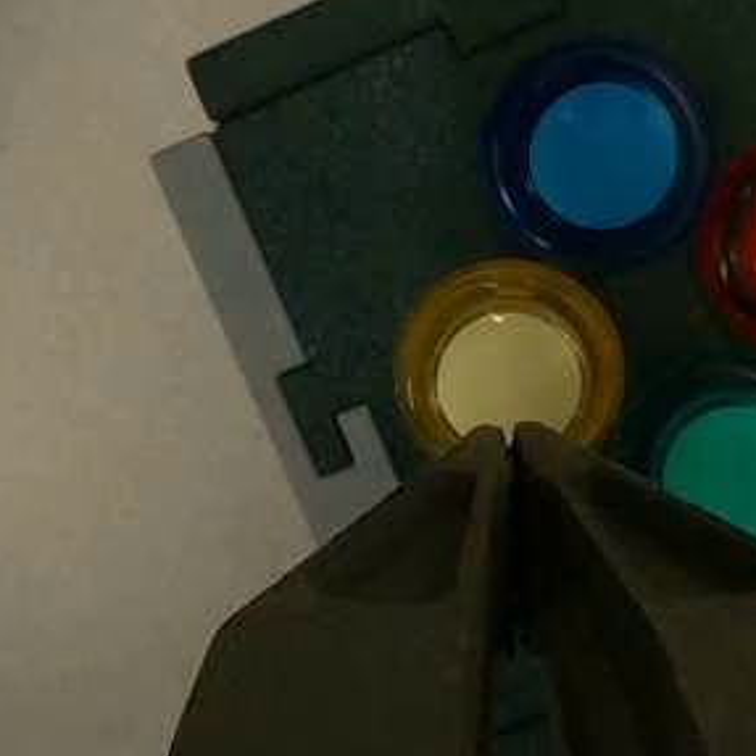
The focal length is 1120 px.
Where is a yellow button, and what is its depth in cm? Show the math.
Position in the image: (512, 364)
Opposite edges: (393, 361), (622, 350)
Size in the image = sqrt((622 - 393)^2 + (361 - 350)^2) = 229 px
Actual size ≈ 3.2 cm
Distance = focal length * actual size / size in the image = 1120 * 3.2 / 229 = 15.7 cm
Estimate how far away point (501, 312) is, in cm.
15.5
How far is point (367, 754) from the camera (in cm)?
7.1
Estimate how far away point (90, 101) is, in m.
0.252
